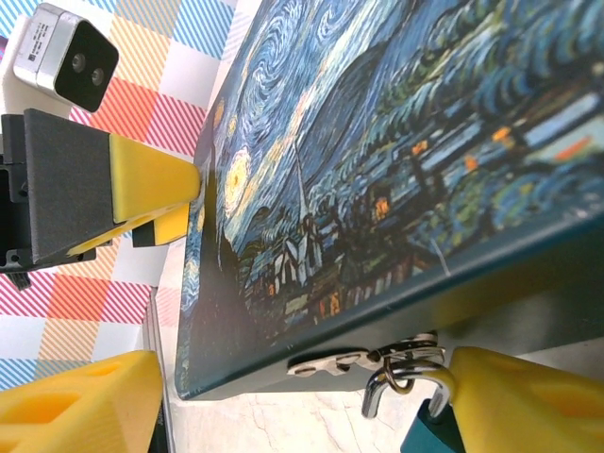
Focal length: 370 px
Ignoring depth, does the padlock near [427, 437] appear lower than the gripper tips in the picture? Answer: yes
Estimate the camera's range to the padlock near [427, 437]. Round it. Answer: 4 inches
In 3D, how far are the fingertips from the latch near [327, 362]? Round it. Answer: 1 inch
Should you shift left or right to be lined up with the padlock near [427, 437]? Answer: right
